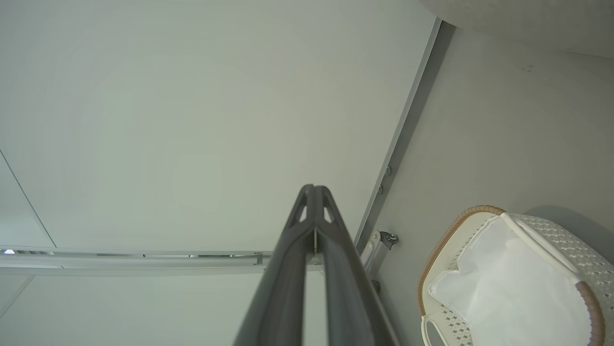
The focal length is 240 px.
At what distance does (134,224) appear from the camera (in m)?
0.793

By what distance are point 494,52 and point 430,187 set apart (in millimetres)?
363

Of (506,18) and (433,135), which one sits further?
(433,135)

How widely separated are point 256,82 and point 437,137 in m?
0.530

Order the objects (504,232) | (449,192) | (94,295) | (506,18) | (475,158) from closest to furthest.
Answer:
(506,18)
(504,232)
(475,158)
(449,192)
(94,295)

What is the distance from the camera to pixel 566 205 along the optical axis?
370mm

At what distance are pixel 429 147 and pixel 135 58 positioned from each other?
811 mm

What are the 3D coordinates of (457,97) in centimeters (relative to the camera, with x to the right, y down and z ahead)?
(39.5, -19.8, 60.9)

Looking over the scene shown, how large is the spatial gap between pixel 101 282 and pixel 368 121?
3.217 ft

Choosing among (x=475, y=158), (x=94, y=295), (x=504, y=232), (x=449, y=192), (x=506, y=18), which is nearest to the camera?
(x=506, y=18)

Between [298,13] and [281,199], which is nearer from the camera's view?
[298,13]

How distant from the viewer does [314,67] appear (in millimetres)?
626

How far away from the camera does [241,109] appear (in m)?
0.658

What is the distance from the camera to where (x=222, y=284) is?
798mm

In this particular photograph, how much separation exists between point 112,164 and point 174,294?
44.1 cm

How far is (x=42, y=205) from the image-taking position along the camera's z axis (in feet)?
2.285

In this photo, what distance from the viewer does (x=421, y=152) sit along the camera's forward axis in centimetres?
74.0

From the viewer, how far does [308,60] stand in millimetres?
617

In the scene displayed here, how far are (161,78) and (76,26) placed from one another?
190 mm

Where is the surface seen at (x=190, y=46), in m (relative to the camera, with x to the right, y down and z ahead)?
(-0.277, -0.302, 0.555)

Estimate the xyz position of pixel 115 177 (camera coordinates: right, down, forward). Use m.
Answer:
(-0.566, 0.012, 0.690)

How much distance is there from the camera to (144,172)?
27.43 inches

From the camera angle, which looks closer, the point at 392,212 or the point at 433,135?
the point at 433,135
